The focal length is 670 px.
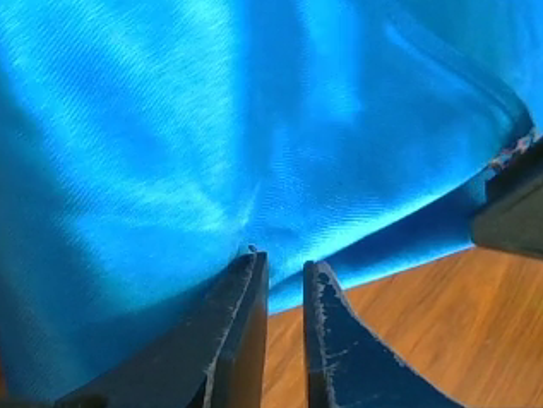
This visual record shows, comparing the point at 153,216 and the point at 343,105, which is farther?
the point at 343,105

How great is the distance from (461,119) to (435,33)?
29 millimetres

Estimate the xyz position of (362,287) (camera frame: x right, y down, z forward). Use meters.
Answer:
(0.030, 0.027, 0.218)

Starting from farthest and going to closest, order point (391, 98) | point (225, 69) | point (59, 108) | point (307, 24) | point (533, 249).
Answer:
point (533, 249) > point (391, 98) > point (307, 24) > point (225, 69) > point (59, 108)

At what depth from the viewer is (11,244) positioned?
0.11 m

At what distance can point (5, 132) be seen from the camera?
10.7cm

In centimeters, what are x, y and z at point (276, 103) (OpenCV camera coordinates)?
(0.1, -2.4, 16.1)

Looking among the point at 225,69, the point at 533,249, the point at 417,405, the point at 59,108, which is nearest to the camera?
the point at 417,405

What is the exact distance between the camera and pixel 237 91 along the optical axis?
0.13 metres

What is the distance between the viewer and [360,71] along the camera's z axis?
7.11 inches

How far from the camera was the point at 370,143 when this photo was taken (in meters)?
0.18

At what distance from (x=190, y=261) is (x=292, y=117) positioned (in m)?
0.05

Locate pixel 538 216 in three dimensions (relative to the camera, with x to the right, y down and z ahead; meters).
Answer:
(0.085, 0.004, 0.207)

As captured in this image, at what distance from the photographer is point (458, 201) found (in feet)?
0.74

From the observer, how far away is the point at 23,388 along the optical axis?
12.3cm

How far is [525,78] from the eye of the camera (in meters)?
0.26

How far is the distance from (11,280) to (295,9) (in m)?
0.09

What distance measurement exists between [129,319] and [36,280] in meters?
0.02

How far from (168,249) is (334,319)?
0.04m

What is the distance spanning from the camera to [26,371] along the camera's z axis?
0.12 m

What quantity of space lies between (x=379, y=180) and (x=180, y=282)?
72 mm

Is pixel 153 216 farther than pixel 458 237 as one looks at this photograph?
No

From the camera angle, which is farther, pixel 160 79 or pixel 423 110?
pixel 423 110
